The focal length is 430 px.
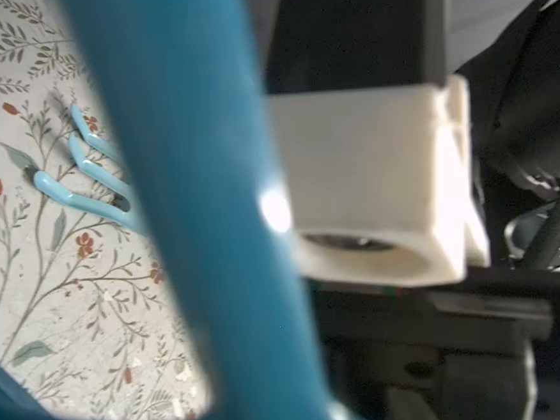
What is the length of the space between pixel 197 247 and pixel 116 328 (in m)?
0.295

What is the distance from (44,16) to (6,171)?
0.121 m

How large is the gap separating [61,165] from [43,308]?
0.090 m

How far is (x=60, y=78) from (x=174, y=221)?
31.5 cm

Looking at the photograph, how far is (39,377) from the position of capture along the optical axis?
265 millimetres

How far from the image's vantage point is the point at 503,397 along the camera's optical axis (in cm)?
11.2

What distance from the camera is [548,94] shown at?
0.497 ft

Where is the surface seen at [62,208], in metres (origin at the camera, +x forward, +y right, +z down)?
(0.302, -0.145, -0.003)

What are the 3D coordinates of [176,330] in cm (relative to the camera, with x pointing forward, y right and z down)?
(38.2, -8.6, 9.4)

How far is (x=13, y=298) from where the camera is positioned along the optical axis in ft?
0.855

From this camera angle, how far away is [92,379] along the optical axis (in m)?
0.297

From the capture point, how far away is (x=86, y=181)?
0.326 meters

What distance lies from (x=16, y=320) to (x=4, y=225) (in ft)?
0.168

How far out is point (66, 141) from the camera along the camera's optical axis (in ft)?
1.036

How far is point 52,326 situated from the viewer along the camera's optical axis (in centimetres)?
27.8

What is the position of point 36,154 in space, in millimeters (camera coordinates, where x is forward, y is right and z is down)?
(292, -158, -36)

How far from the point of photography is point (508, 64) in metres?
0.163
